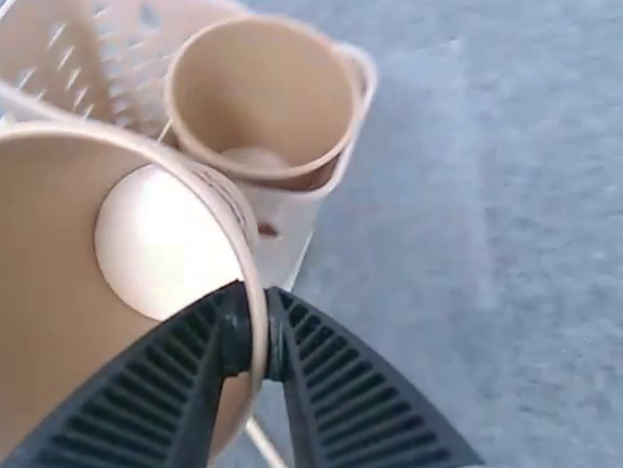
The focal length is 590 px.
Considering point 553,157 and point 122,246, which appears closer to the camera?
point 122,246

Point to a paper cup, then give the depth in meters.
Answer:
[26,309], 0.166 meters

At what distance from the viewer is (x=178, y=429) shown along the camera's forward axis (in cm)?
9.2

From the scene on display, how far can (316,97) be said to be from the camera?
0.812ft

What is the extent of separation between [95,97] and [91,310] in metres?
0.163

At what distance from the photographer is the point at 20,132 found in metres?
0.129

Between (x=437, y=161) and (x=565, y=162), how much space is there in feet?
0.316

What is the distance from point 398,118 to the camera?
1.397 ft

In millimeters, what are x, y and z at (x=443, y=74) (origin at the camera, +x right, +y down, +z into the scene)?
(100, -121, 446)

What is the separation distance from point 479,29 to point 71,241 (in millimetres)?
392

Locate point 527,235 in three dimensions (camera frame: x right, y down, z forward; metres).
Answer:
(0.146, 0.001, 0.403)

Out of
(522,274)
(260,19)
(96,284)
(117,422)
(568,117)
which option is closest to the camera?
(117,422)

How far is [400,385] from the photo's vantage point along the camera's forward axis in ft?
0.328

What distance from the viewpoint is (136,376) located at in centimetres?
9.8

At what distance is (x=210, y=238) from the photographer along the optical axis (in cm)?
18.6

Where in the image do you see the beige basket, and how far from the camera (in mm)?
(67, 34), 266 mm

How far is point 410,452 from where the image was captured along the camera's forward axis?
3.47 inches

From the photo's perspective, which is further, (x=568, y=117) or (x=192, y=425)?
(x=568, y=117)

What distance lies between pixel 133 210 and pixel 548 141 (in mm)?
344
